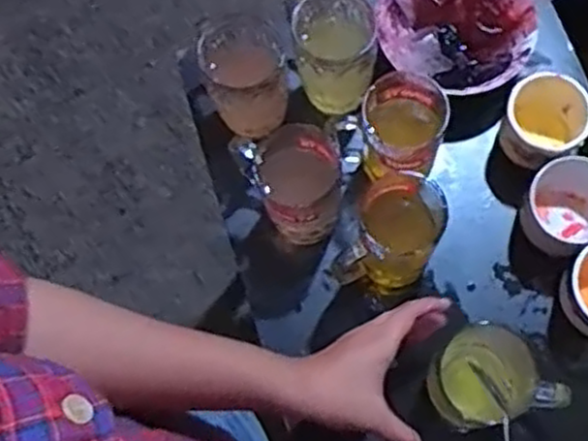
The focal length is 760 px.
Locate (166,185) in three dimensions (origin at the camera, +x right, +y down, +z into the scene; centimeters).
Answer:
(-25.9, -7.1, 159.1)

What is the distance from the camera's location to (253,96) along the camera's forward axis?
2.223 ft

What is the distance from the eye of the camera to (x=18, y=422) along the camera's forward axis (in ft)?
0.907

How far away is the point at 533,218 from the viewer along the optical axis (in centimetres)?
70.9

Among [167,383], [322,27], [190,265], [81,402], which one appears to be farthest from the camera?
[190,265]

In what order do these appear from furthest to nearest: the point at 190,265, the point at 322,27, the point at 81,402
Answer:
the point at 190,265
the point at 322,27
the point at 81,402

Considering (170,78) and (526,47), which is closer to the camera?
(526,47)

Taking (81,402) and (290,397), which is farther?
(290,397)

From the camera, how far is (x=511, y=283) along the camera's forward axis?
2.359 feet

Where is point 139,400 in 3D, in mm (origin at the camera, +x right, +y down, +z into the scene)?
(-105, 123, 535)

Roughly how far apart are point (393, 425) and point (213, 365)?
144 millimetres

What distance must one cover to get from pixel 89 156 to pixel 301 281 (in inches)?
39.82

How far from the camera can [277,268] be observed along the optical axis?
75.4 centimetres

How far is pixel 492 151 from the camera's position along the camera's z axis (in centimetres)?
75.6

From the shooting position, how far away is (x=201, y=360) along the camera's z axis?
53.7cm

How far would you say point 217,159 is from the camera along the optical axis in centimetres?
76.5

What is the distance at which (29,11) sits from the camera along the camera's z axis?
5.627 ft

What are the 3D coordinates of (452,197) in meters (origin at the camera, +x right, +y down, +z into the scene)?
(0.160, -0.023, 0.758)

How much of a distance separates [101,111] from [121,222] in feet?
0.871

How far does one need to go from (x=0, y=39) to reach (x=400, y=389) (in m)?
1.368

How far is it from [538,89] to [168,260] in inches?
39.42

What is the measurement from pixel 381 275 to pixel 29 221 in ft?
3.644

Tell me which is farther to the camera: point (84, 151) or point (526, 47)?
point (84, 151)
